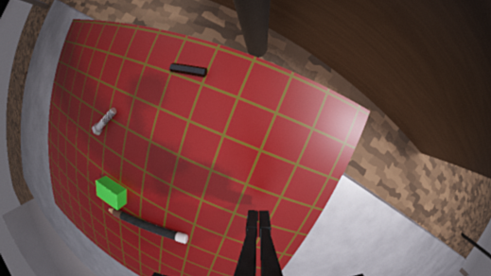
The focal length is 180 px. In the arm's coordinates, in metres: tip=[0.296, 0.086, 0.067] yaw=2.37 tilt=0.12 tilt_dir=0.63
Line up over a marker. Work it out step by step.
Marker: pixel (149, 226)
Where the gripper would land: (259, 201)
Error right in the picture: about -0.128 m
Error up in the picture: about -0.045 m
Picture right, in the arm's axes = (cos(yaw), sin(yaw)) = (cos(2.37), sin(2.37)) = (-0.717, 0.697)
Picture up, in the arm's axes = (-sin(yaw), cos(yaw)) = (-0.697, -0.717)
Move = error right * picture right + error up * picture up = -0.128 * (-0.717, 0.697) + (-0.045) * (-0.697, -0.717) = (0.123, -0.057) m
New position = tip + move = (0.296, 0.086) + (0.123, -0.057) = (0.419, 0.029) m
Distance to move = sqrt(0.123^2 + (-0.057)^2) = 0.136 m
Already lined up (within 0.02 m)? 0.136 >= 0.02, so no
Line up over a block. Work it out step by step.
Block: pixel (112, 192)
Where the gripper would land: (259, 201)
Error right in the picture: about -0.167 m
Error up in the picture: about -0.001 m
Picture right, in the arm's axes = (cos(yaw), sin(yaw)) = (cos(2.37), sin(2.37)) = (-0.717, 0.697)
Picture up, in the arm's axes = (-sin(yaw), cos(yaw)) = (-0.697, -0.717)
Move = error right * picture right + error up * picture up = -0.167 * (-0.717, 0.697) + (-0.001) * (-0.697, -0.717) = (0.120, -0.116) m
New position = tip + move = (0.296, 0.086) + (0.120, -0.116) = (0.416, -0.030) m
Distance to move = sqrt(0.120^2 + (-0.116)^2) = 0.167 m
Already lined up (within 0.02 m)? 0.167 >= 0.02, so no
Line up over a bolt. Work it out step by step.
Bolt: pixel (103, 122)
Where the gripper would land: (259, 201)
Error right in the picture: about -0.176 m
Error up in the picture: about 0.077 m
Picture right, in the arm's axes = (cos(yaw), sin(yaw)) = (cos(2.37), sin(2.37)) = (-0.717, 0.697)
Picture up, in the arm's axes = (-sin(yaw), cos(yaw)) = (-0.697, -0.717)
Move = error right * picture right + error up * picture up = -0.176 * (-0.717, 0.697) + 0.077 * (-0.697, -0.717) = (0.073, -0.178) m
New position = tip + move = (0.296, 0.086) + (0.073, -0.178) = (0.369, -0.092) m
Distance to move = sqrt(0.073^2 + (-0.178)^2) = 0.192 m
Already lined up (within 0.02 m)? 0.192 >= 0.02, so no
